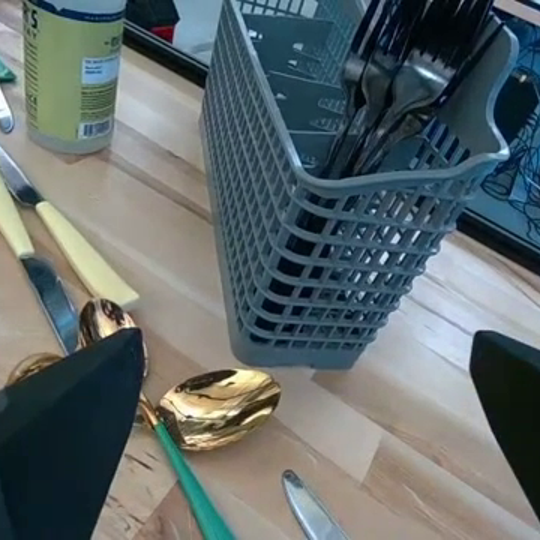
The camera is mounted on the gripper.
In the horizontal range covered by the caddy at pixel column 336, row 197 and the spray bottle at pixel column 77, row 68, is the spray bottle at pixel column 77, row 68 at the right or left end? left
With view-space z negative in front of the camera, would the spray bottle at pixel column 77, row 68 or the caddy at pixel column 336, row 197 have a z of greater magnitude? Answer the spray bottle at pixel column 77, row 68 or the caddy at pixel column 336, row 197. the spray bottle
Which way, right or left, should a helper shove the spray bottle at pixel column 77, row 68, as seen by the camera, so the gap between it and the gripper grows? left
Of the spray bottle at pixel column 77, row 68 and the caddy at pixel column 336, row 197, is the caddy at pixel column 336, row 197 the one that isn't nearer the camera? no
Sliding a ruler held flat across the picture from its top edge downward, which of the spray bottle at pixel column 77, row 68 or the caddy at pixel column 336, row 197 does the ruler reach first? the spray bottle
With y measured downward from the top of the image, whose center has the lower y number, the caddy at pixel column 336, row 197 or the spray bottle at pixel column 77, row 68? the spray bottle
